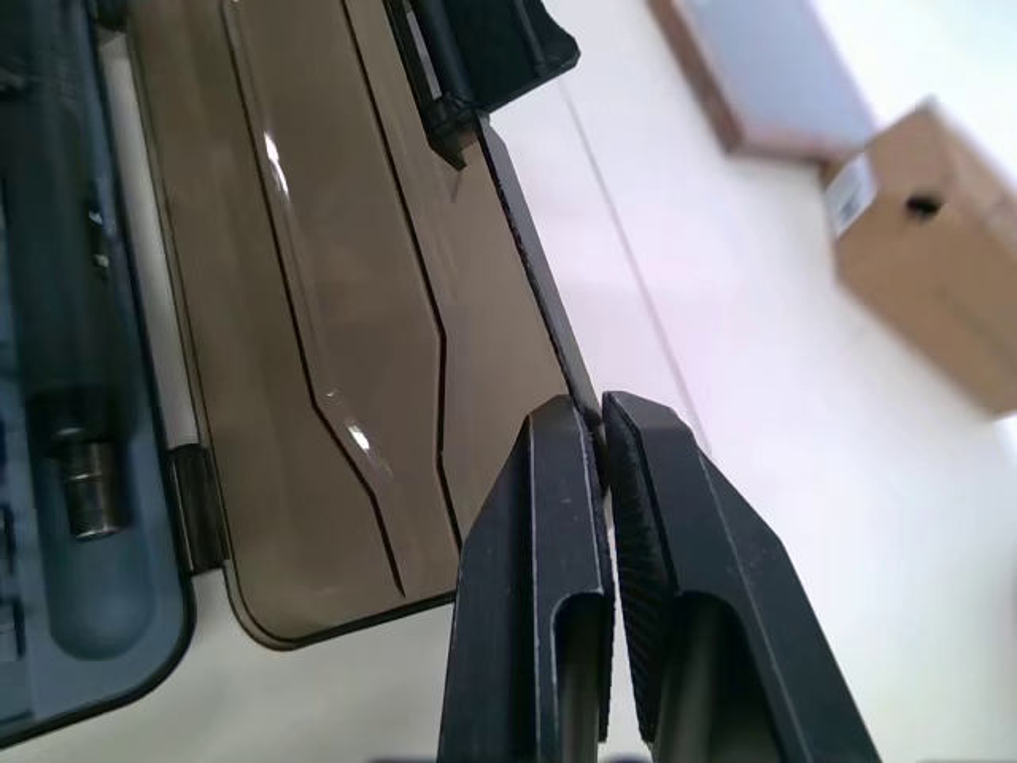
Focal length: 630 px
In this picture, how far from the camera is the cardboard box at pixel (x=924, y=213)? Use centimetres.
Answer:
38.1 cm.
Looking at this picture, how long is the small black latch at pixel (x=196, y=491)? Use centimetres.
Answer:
2.9 cm.
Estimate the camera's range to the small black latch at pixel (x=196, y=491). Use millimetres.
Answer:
140 mm.
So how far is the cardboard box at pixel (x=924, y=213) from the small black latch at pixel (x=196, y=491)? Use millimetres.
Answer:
426 mm.
